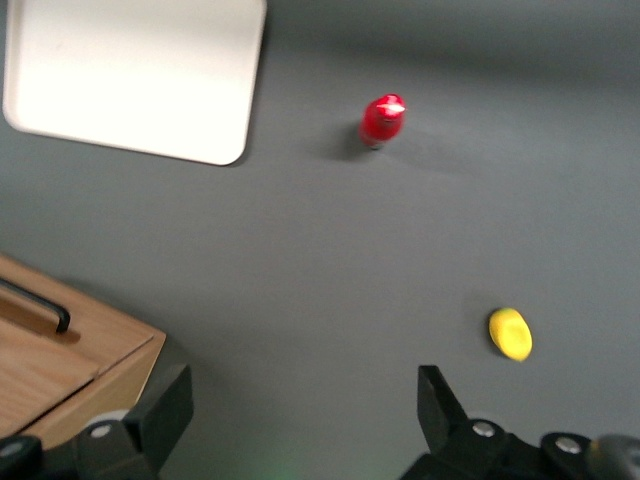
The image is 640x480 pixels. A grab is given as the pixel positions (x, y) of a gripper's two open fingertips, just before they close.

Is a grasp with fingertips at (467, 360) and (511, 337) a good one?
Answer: No

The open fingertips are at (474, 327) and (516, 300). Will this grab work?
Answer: No

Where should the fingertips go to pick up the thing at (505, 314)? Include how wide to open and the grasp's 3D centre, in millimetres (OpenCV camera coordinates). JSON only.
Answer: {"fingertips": [[484, 343], [527, 318]], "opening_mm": 79, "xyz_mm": [290, 145, 613]}

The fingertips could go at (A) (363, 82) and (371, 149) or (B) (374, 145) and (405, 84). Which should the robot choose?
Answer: B

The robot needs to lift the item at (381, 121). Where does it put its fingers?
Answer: [[379, 84], [388, 144]]

